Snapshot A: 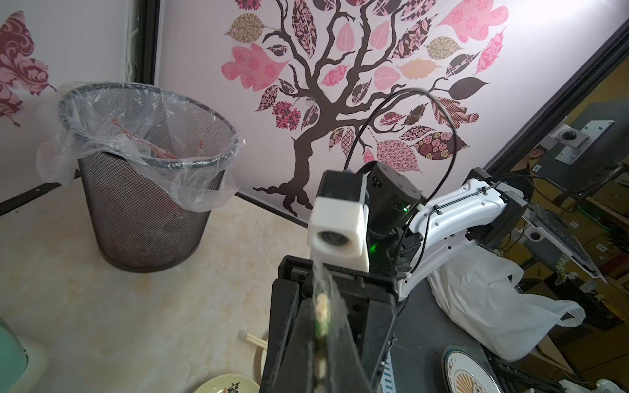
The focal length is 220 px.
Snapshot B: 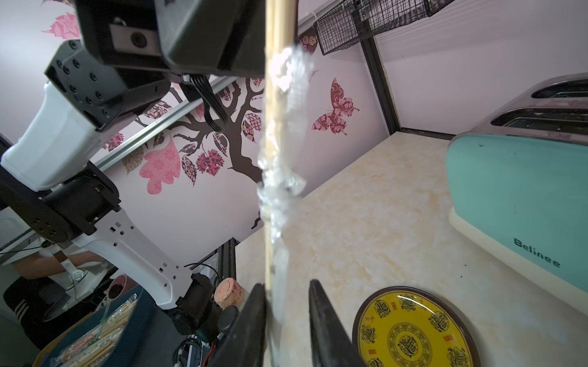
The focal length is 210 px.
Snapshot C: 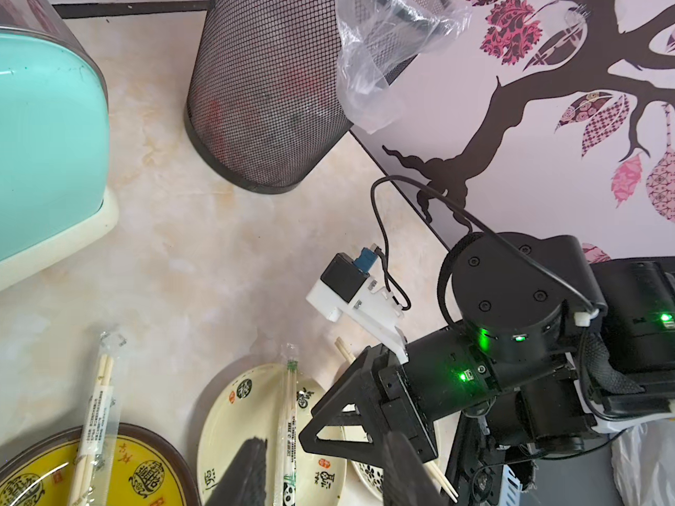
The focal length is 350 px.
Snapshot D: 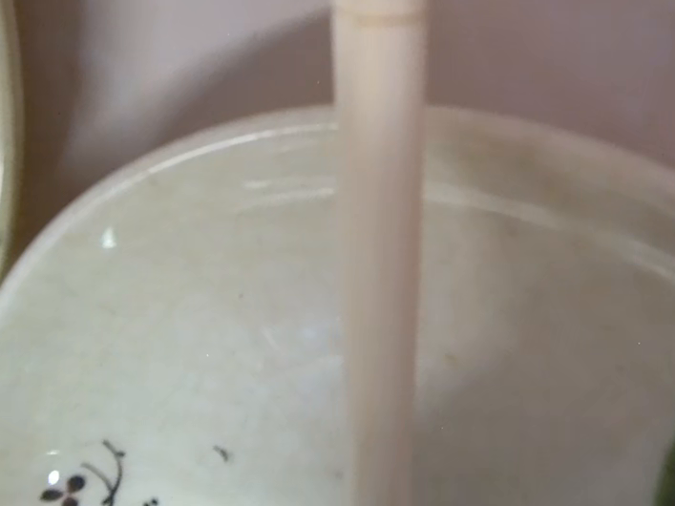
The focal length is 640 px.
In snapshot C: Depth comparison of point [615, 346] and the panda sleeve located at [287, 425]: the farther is the panda sleeve located at [287, 425].
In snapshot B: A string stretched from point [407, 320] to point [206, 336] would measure 38.2 cm.
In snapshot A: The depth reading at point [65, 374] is 30.0 cm.
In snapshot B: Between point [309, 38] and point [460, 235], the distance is 62.2 cm.
